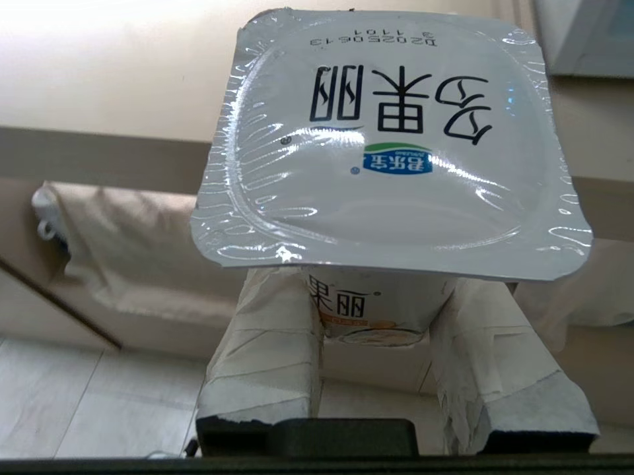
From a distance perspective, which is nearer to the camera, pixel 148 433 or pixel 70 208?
pixel 70 208

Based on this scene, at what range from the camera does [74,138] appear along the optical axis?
0.450 metres

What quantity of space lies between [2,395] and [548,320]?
1.417 meters

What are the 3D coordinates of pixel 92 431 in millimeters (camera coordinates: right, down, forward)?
(-596, 516, 1160)

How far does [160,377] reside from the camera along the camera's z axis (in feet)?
3.922

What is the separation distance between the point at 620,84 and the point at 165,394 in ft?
3.902

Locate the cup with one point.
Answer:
(389,138)

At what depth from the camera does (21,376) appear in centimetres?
125.1

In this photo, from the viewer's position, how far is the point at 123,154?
0.453 metres

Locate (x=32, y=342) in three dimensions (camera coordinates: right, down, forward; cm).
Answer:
(-83.7, 31.1, 129.2)

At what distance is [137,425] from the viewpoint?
1149 mm

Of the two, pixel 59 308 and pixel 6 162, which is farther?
pixel 59 308

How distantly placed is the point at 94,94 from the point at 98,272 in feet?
1.754

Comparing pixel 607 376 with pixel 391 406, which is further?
pixel 391 406

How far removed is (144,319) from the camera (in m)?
0.966

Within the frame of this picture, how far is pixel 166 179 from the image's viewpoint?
47.4 cm

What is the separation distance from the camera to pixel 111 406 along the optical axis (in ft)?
3.873

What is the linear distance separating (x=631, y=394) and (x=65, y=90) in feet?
3.505
